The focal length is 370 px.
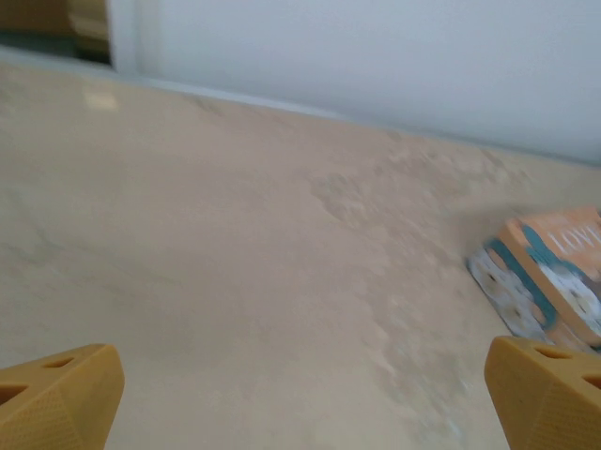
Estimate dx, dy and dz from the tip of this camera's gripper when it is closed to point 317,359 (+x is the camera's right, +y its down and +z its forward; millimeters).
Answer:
(15, 76, 208)

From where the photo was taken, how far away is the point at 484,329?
1.208ft

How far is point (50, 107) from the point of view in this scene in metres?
0.390

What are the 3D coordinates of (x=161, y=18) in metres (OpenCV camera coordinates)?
(-0.175, -0.268, 0.471)

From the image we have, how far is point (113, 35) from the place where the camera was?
486 millimetres

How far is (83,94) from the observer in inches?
16.40

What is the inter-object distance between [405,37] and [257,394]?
500 mm

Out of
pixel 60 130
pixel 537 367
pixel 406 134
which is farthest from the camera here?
pixel 406 134

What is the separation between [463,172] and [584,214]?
0.161 meters

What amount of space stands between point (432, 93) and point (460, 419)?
1.596 ft

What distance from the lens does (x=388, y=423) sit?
11.20 inches

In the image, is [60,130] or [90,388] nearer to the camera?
[90,388]

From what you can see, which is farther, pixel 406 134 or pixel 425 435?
pixel 406 134

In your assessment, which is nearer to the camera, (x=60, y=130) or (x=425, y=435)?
(x=425, y=435)

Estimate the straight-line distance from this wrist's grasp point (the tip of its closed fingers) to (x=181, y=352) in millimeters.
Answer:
211

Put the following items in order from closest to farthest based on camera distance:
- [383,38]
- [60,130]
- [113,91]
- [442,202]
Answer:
[60,130] < [113,91] < [442,202] < [383,38]

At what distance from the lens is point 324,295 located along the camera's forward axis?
0.341m

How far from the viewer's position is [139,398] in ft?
0.815

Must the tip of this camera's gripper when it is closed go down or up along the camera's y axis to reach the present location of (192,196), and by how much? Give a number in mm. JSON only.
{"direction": "up", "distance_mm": 63}

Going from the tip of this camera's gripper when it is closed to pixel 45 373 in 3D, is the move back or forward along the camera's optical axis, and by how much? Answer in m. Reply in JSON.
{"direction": "back", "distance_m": 0.018}

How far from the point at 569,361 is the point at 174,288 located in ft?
0.918

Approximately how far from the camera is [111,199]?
0.341 meters

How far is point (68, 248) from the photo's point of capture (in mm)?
299

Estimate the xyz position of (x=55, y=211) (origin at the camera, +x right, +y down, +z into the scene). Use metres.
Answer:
(-0.210, -0.012, 0.317)

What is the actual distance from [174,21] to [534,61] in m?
0.542

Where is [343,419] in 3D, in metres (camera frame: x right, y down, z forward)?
(0.035, 0.147, 0.277)

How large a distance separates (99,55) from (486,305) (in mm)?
587
